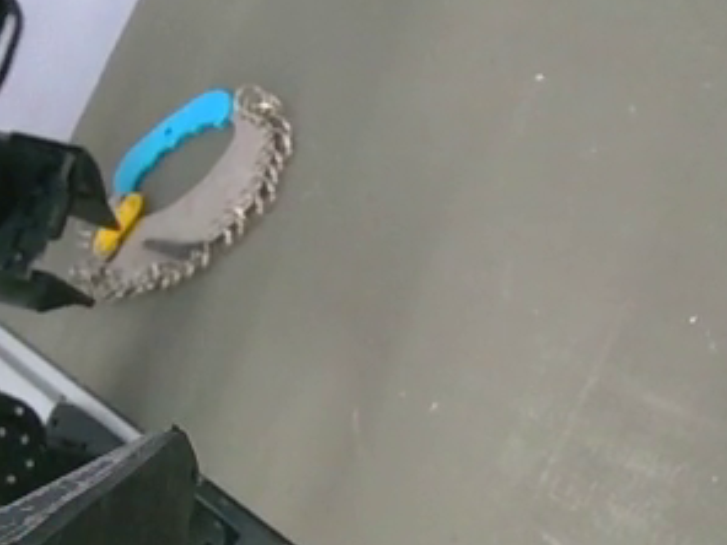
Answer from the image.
Checking: how far is the surface at (x=607, y=494) from my camera right now (inches)? Its depth is about 16.4 inches.
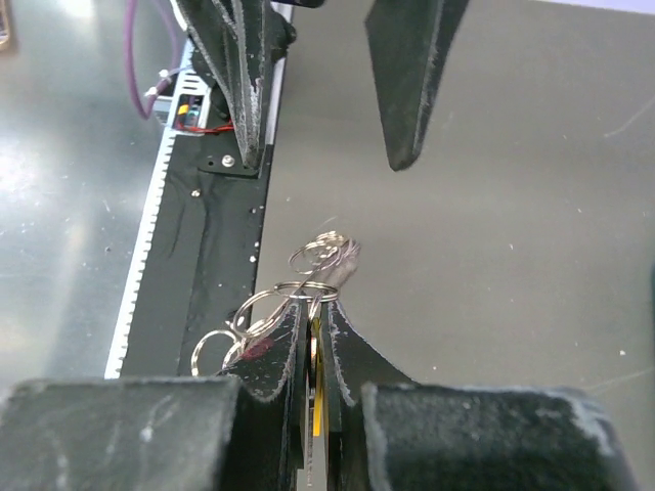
Checking: how far is the surface at (x=234, y=351) from my camera right now (inches)? Its depth is about 15.6 inches.
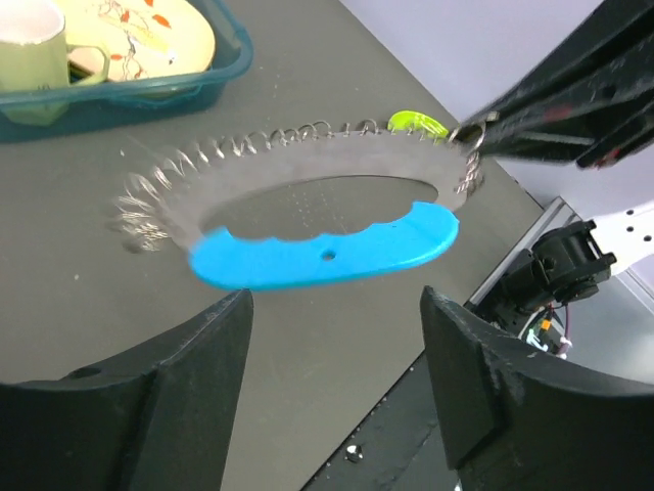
Checking: how far is the surface at (x=295, y=446) from my camera right now (inches)? Its depth is about 14.9 inches.
